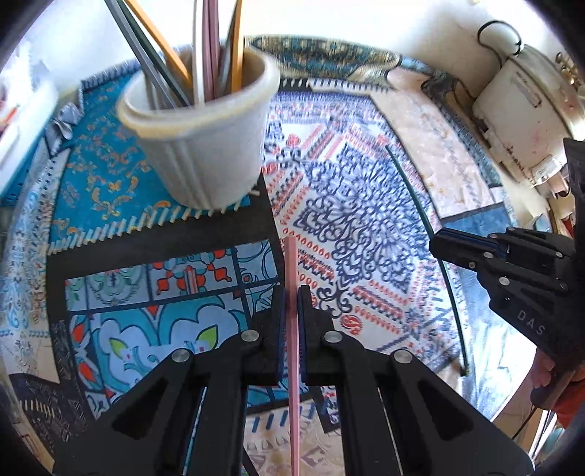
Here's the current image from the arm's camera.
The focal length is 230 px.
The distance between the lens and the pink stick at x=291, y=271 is 0.13 metres.
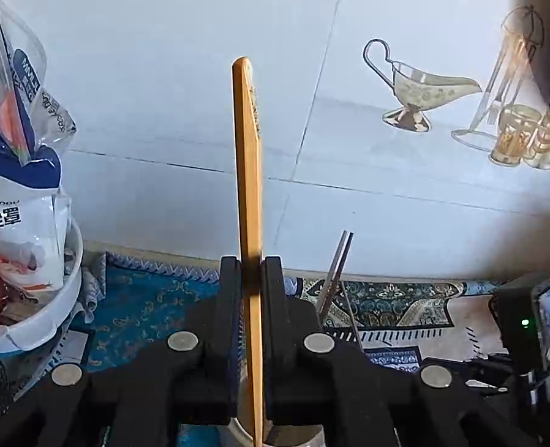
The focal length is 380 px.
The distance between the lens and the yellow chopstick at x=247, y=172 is 0.11 metres.
